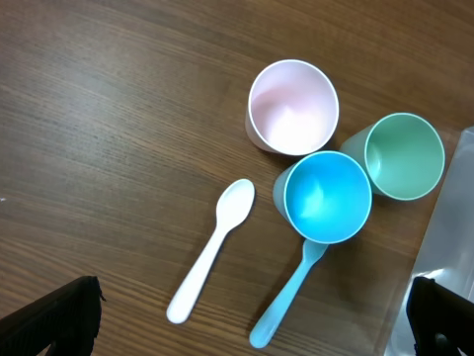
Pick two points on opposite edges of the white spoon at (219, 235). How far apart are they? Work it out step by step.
True size ≈ 15.9 cm
Endpoints: (178, 323), (246, 179)
Size in pixels = √((246 − 178)² + (323 − 179)²) = 159 px
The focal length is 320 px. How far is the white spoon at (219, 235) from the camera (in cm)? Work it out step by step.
Distance = focal length × true size / size in pixels = 320 × 15.9 / 159 = 32.0 cm
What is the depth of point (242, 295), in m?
0.334
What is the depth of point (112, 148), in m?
0.314
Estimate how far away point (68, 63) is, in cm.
30.9
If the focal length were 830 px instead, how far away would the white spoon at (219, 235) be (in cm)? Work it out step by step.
Distance = focal length × true size / size in pixels = 830 × 15.9 / 159 = 83.0 cm
